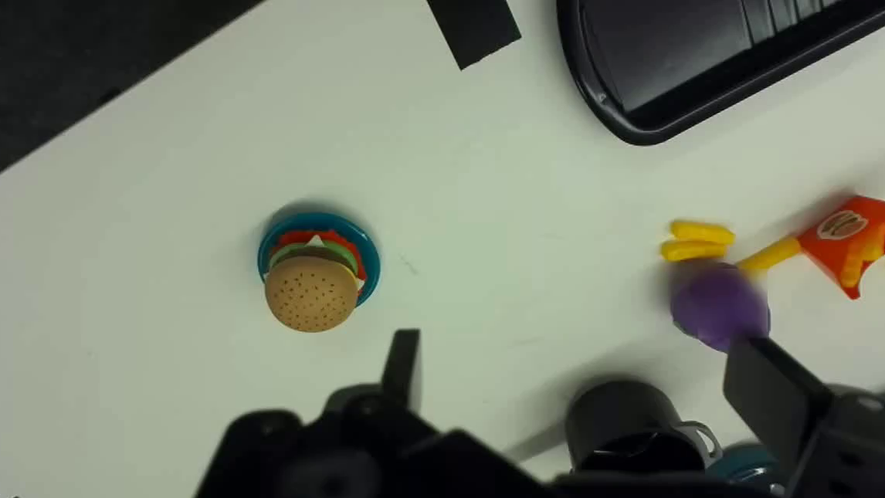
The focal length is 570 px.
Operator: To bring the toy hamburger seen at 319,257 horizontally closer to the purple round toy seen at 720,311, is moving it rightward in the image the wrong way?
Robot: no
Operator: Looking through the back of a transparency of this image, is the toy hamburger seen at 319,257 on the left or right of the purple round toy seen at 720,311?
Robot: right
